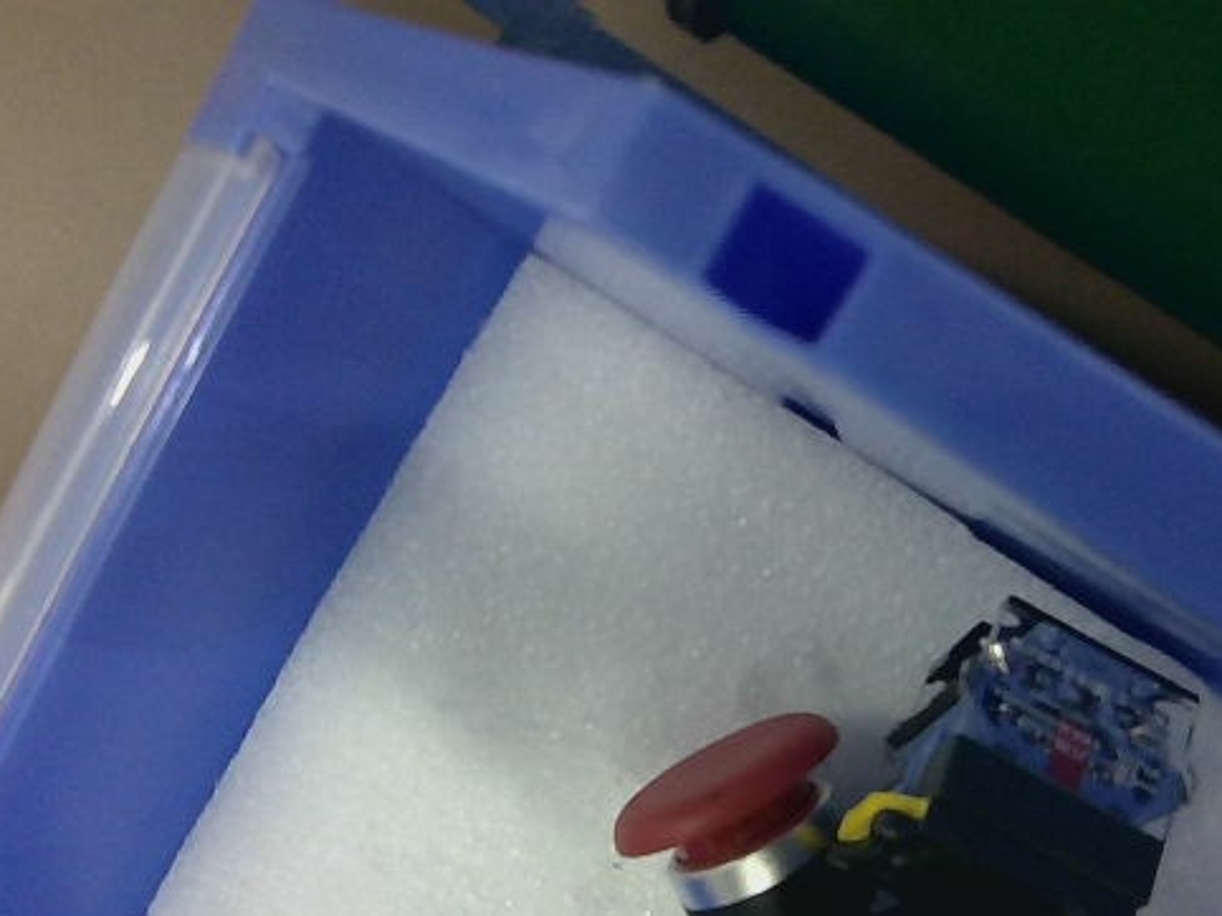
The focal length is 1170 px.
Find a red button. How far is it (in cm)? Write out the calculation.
Location: (737, 795)
Edge pixels: (619, 854), (834, 746)
Size in the image = √((834 - 619)² + (854 - 746)²) = 241 px
Actual size ≈ 3.6 cm
Distance = focal length × actual size / size in the image = 1170 × 3.6 / 241 = 17.5 cm
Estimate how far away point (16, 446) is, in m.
0.236
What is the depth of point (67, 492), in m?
0.174
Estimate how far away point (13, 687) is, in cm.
17.8
